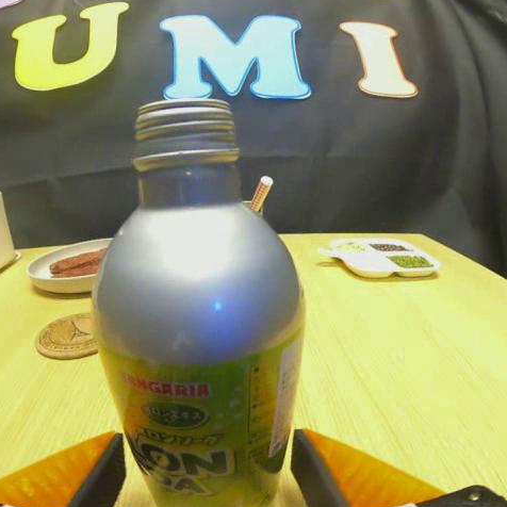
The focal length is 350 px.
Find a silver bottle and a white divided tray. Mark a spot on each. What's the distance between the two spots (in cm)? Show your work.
Silver bottle: at (197, 329), depth ~ 8.6 cm
White divided tray: at (380, 257), depth ~ 47.3 cm
Gap across the image ~ 27.1 cm
Depth gap = 47.3 - 8.6 = 38.7 cm
Total distance = sqrt(gap across the image**2 + depth gap**2) = sqrt(27.1**2 + 38.7**2) = 47.2 cm
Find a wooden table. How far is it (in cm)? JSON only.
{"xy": [456, 372], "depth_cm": 24.1}
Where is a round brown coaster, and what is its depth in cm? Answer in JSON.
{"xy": [67, 337], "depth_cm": 33.5}
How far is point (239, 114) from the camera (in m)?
0.63
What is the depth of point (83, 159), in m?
0.70
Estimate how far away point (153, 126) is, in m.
0.09
